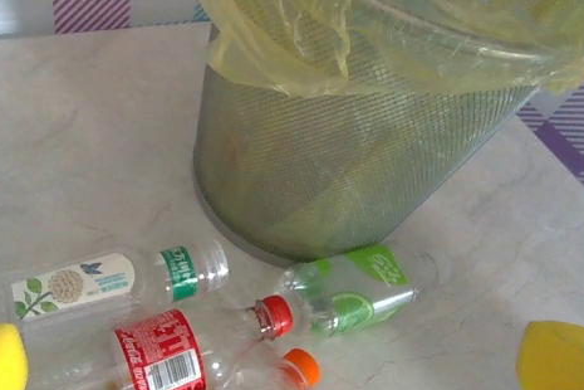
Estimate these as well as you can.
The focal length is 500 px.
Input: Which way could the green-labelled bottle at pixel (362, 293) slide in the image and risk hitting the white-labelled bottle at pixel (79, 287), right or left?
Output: Left
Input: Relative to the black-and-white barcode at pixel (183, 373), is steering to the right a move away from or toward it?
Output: Away from
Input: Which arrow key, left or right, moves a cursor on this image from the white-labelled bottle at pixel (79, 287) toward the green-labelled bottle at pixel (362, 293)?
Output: Right
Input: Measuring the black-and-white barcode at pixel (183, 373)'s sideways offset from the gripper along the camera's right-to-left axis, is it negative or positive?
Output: Positive
